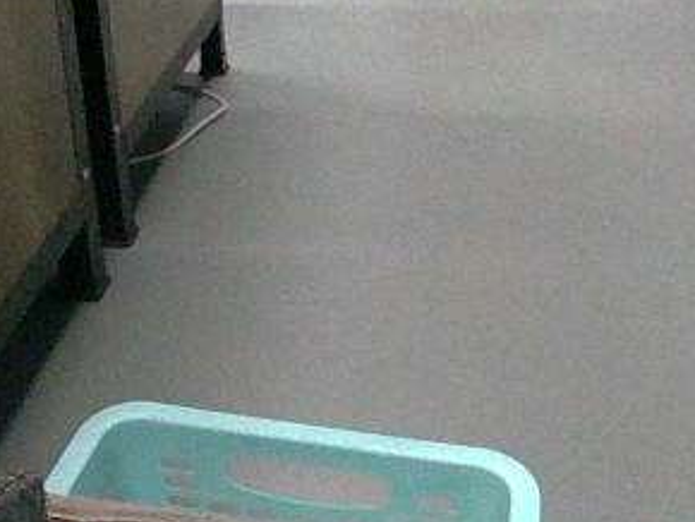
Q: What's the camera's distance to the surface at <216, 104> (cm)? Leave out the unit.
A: 149.3
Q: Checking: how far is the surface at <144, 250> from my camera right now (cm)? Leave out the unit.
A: 108.9
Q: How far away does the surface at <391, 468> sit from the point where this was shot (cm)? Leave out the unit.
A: 59.2
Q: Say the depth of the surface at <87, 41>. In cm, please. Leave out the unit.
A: 96.7
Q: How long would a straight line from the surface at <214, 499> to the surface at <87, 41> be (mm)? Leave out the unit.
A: 532
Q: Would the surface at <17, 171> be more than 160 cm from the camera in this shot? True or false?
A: False.
